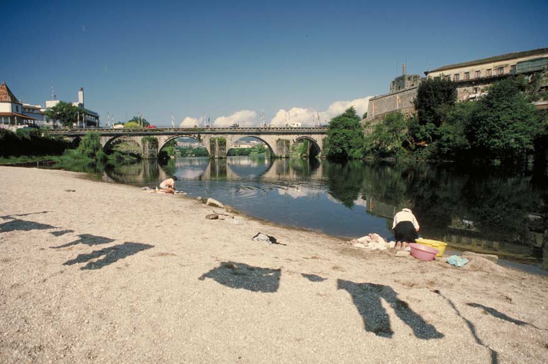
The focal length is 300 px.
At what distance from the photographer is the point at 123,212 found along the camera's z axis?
466 inches

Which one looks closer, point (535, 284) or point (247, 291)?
point (247, 291)

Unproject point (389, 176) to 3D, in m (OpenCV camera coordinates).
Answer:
(13.21, -0.57, 34.62)

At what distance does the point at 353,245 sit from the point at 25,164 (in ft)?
172

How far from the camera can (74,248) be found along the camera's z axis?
23.5ft

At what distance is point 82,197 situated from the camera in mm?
14789

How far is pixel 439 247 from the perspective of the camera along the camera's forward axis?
9.30m

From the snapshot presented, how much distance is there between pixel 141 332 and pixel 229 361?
4.53 ft

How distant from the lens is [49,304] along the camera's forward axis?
471cm

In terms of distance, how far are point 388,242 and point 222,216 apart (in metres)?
6.90

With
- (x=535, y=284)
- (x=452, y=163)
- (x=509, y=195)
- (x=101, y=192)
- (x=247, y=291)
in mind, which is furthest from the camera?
(x=452, y=163)

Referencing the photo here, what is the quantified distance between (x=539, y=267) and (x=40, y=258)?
13.3 meters

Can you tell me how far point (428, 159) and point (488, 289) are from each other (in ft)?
187

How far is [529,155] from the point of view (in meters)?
43.9

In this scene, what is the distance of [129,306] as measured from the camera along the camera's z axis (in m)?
4.90

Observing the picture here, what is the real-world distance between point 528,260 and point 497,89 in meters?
41.9

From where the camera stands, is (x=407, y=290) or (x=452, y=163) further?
(x=452, y=163)

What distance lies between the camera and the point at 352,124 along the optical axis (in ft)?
247

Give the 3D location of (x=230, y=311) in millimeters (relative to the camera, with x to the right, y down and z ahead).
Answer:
(-711, 2123, 4996)

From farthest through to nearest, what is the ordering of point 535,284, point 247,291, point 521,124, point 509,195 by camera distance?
point 521,124 → point 509,195 → point 535,284 → point 247,291

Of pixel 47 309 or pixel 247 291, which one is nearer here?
pixel 47 309

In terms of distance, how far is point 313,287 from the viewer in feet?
20.1

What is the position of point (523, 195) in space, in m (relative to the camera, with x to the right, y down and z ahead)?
(17.90, 0.94, 21.81)
